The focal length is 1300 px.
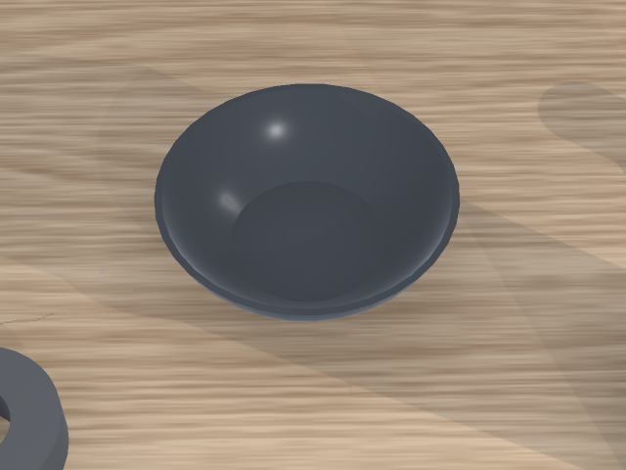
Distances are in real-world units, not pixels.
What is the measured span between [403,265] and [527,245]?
0.059m

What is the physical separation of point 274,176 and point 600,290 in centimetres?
14.6

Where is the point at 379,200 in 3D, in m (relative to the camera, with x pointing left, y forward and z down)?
(-0.028, 0.554, -0.015)

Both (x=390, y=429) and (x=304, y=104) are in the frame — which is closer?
(x=390, y=429)

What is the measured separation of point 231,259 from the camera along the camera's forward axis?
0.536 meters

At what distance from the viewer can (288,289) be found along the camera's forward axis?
1.731ft

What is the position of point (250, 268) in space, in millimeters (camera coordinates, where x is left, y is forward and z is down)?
(25, 534, 14)

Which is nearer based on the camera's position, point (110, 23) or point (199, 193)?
point (199, 193)

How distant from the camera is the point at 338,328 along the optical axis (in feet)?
1.707

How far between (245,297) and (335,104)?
3.88 inches

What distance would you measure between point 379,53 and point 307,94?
0.076 metres

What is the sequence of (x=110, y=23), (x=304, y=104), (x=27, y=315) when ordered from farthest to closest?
(x=110, y=23), (x=304, y=104), (x=27, y=315)

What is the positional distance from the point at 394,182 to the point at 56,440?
0.590 ft

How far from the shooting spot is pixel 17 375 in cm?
48.5

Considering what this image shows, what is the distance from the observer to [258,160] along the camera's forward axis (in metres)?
0.561

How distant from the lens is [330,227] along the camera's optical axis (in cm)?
54.8

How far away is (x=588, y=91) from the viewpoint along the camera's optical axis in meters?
0.603

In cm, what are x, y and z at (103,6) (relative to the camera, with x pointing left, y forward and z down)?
(10.4, 64.3, -11.3)

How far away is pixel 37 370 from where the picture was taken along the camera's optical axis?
486mm

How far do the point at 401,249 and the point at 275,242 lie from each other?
2.08 inches

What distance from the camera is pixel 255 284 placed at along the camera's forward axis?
52.9 centimetres

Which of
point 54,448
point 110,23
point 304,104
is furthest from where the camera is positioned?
point 110,23

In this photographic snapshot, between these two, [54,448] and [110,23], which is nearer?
[54,448]
